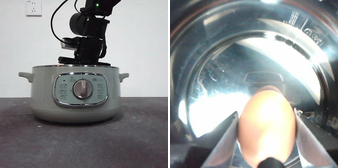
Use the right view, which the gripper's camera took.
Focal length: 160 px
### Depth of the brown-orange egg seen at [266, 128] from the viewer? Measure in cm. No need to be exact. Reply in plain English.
From the viewpoint of this photo, the brown-orange egg seen at [266, 128] is 10 centimetres away.

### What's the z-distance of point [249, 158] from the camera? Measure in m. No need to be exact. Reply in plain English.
Seen from the camera, point [249, 158] lies at a depth of 0.10 metres.

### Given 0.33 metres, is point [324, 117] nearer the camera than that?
yes

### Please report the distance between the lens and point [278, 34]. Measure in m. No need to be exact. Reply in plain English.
Point [278, 34] appears at a camera distance of 0.15 metres.

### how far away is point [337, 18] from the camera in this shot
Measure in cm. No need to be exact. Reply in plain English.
The depth of point [337, 18] is 11 centimetres.

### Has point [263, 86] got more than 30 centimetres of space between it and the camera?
no

